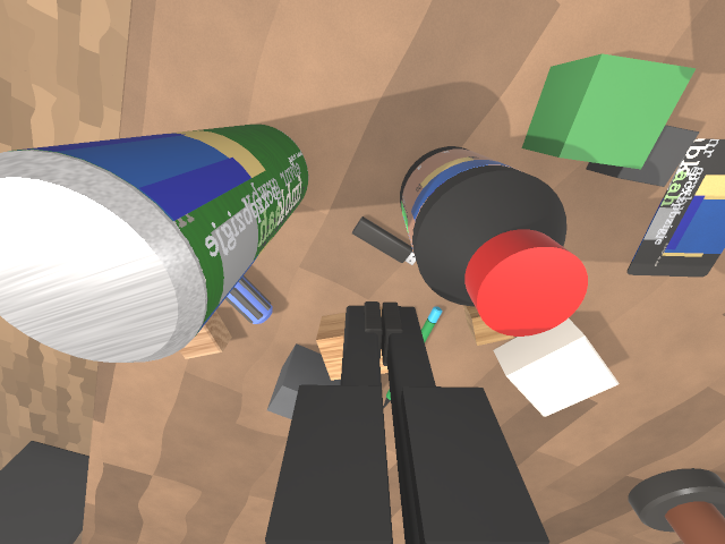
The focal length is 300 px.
How should I move, left or right, to get my gripper in line with the bottle? Tell me briefly. -> Should be right.
depth from camera for the block at pixel 555,367
In centimeters, please. No need to be exact. Tell me briefly. -> Depth: 21 centimeters.
Does the end effector have to travel left to line up with the block at pixel 605,109? (yes/no) -> no
to reach the block at pixel 209,339 do the jaws go right? (yes/no) -> no
Is the block at pixel 657,160 less than 7 centimeters from the gripper's fingertips? (yes/no) -> no
